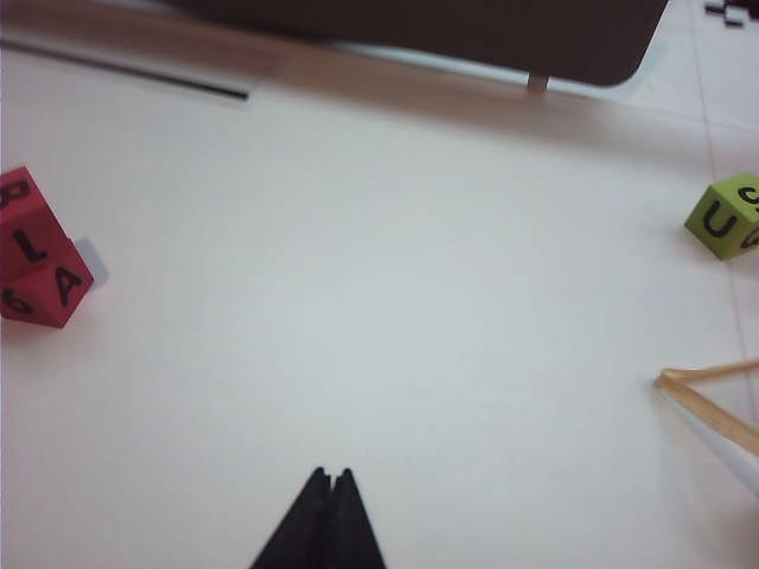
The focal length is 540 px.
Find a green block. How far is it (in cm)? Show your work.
Position in the image: (725, 217)
Endpoints: (721, 180), (721, 259)
Size in pixels = 259 − 180 = 79 px
Physical size ≈ 7.1 cm
Distance = focal length × physical size ÷ size in pixels = 540 × 7.1 ÷ 79 = 48.5 cm
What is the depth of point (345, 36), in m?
0.658
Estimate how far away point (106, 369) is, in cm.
40.2
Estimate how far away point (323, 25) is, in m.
0.654
